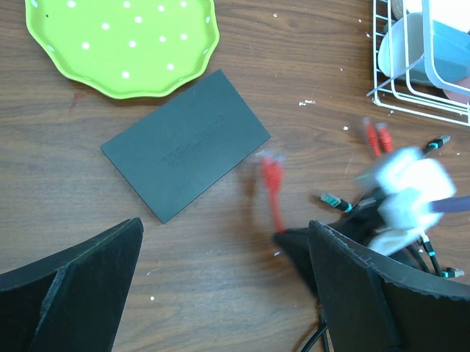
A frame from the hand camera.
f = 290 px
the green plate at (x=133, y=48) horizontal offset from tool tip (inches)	4.3 to the left
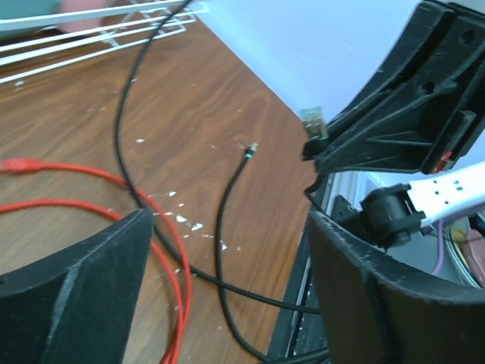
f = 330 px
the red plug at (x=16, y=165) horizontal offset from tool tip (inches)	8.5 to the left
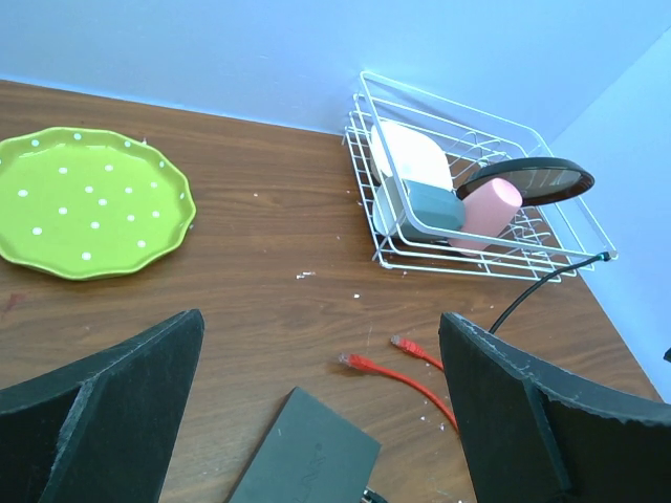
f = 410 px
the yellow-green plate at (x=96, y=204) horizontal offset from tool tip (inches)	9.6 to the left
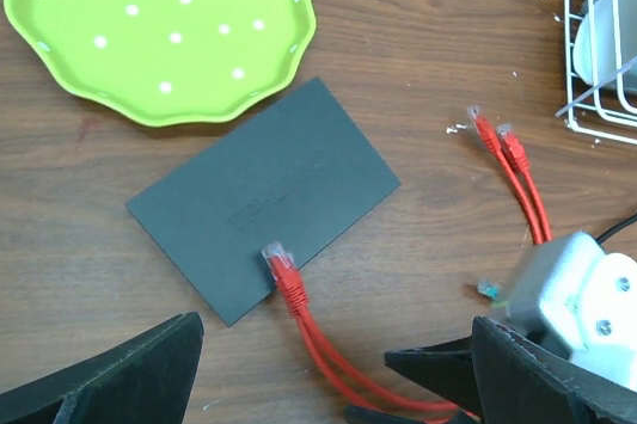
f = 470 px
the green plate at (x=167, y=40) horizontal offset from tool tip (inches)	4.8 to the left
